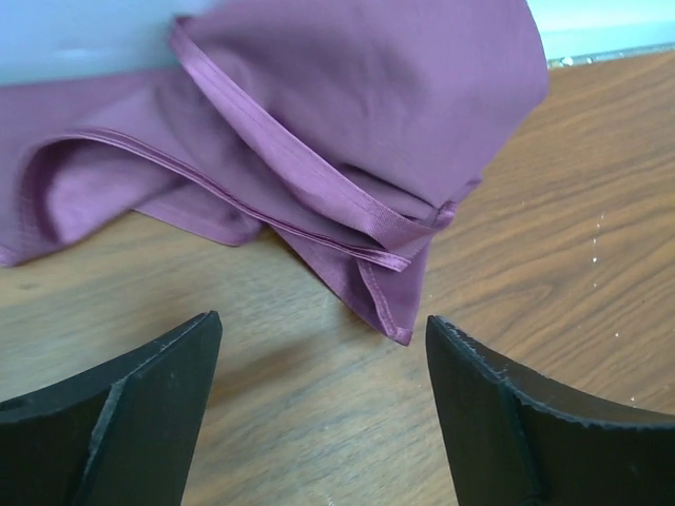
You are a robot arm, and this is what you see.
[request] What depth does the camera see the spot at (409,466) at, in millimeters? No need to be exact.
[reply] about 219 millimeters
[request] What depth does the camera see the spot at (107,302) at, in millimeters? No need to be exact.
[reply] about 181 millimeters
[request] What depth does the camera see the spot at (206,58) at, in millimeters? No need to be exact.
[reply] about 162 millimeters
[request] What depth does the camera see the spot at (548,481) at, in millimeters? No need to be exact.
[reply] about 62 millimeters
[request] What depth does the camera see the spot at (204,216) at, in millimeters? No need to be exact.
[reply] about 196 millimeters
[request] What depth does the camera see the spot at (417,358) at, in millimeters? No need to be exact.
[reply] about 230 millimeters
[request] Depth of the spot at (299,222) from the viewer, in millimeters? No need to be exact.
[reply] about 197 millimeters
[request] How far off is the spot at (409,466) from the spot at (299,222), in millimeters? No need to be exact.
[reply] about 142 millimeters
